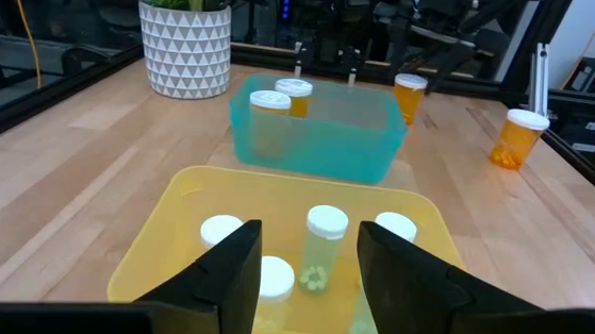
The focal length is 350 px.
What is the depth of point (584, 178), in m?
0.46
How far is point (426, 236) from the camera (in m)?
0.25
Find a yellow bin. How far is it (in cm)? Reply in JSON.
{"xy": [209, 190], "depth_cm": 26.3}
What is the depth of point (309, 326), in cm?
23.2
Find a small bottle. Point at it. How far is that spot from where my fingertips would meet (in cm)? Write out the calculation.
Where the fingertips would meet: at (311, 240), depth ≈ 11.0 cm
Small bottle: at (327, 219), depth ≈ 22.6 cm
Forward = object depth - fingertip depth = 22.6 - 11.0 = 11.6 cm
Right of the fingertips ≈ 2.1 cm
Down from the fingertips ≈ 0.7 cm
Total distance = √(forward² + right² + down²) = √(11.6² + 2.1² + 0.7²) = 11.8 cm
